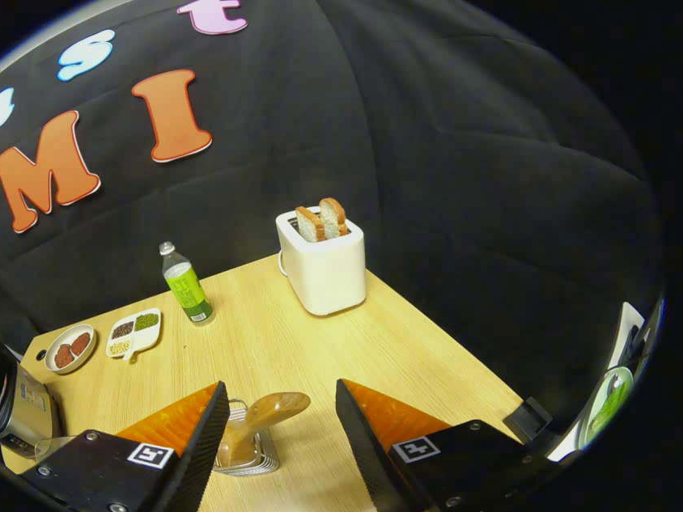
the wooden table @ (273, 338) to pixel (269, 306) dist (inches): 4
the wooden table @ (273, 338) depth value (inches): 17
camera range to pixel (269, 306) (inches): 20
